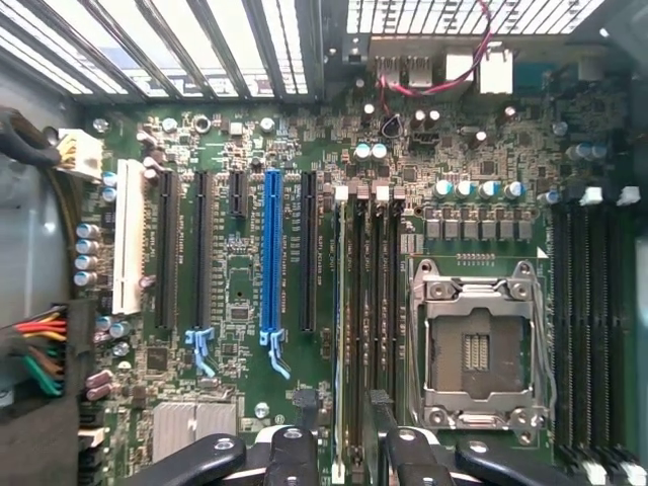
**What's the depth of the point at column 153, row 107 in this frame? Answer in centimeters.**
23.7 cm

**What's the depth of the point at column 222, row 268 in this frame? Answer in centimeters.**
23.1 cm

**What's the depth of the point at column 144, row 247 in this frame? Answer in centimeters.**
23.1 cm

**What's the depth of the point at column 237, row 148 in this frame? Answer in centimeters.**
23.4 cm

**What's the depth of the point at column 327, row 339 in this frame? Answer in centimeters.**
22.7 cm

**What's the depth of the point at column 240, row 67 in this frame? Answer in centimeters.**
19.6 cm

